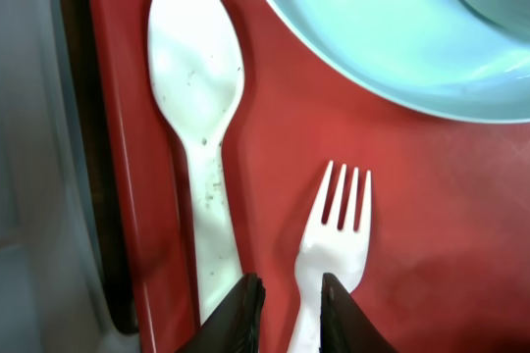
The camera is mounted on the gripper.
* **lateral and vertical gripper move to the plate located at x=439, y=59:** right: 5.4 cm and up: 6.0 cm
* **jaw tips to the plate located at x=439, y=59 forward along the tool axis:** 5.1 cm
